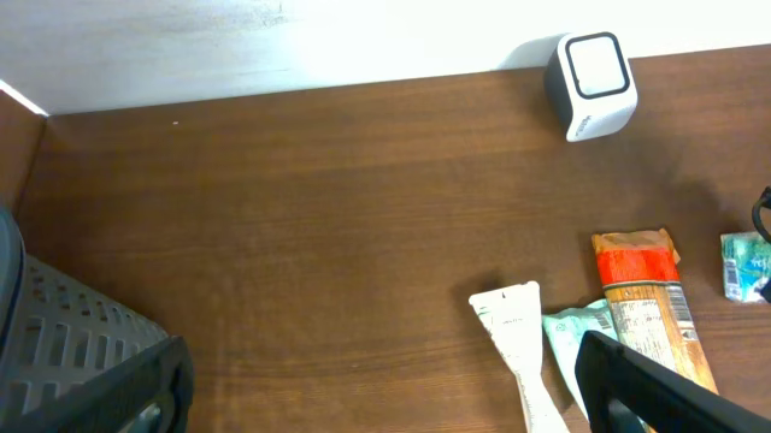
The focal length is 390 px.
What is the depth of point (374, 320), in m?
0.466
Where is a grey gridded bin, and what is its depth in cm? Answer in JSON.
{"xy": [74, 332], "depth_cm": 27.9}
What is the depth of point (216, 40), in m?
0.526
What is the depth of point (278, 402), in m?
0.434
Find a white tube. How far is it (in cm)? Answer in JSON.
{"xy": [507, 307], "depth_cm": 43.6}
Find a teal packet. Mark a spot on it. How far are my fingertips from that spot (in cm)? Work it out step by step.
Where the fingertips would meet: pixel (383, 355), depth ≈ 9.5 cm
Teal packet: pixel (745, 245), depth ≈ 43.4 cm
Forward = object depth - fingertip depth = 43.4 - 9.5 = 33.9 cm
Right of the fingertips ≈ 40.2 cm
Down from the fingertips ≈ -0.2 cm
Distance = √(forward² + right² + down²) = √(33.9² + 40.2² + (-0.2)²) = 52.6 cm
